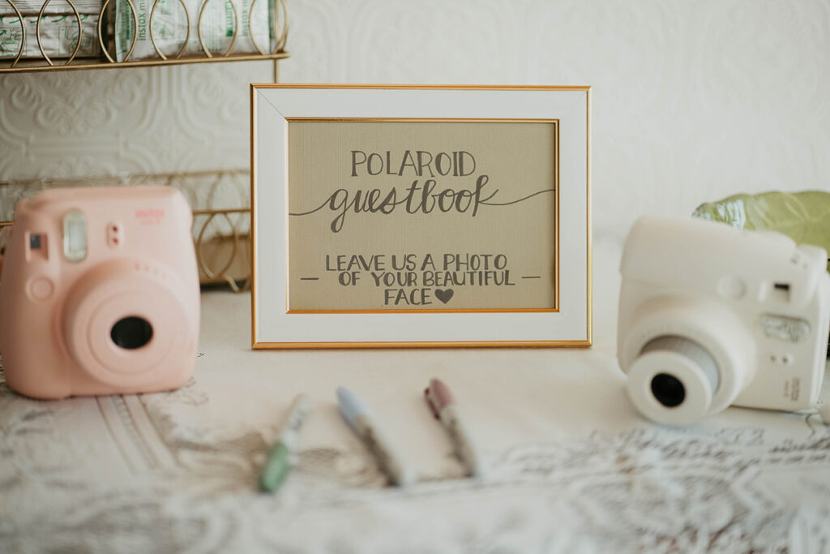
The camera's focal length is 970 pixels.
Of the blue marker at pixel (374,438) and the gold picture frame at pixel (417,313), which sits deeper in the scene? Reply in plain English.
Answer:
The gold picture frame is further away.
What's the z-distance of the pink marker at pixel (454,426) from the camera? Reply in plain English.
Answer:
The depth is 0.510 m.
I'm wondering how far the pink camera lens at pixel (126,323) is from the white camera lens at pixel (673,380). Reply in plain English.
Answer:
0.306 m or so.
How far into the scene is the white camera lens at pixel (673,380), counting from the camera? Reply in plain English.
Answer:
I'd say 0.527 m.
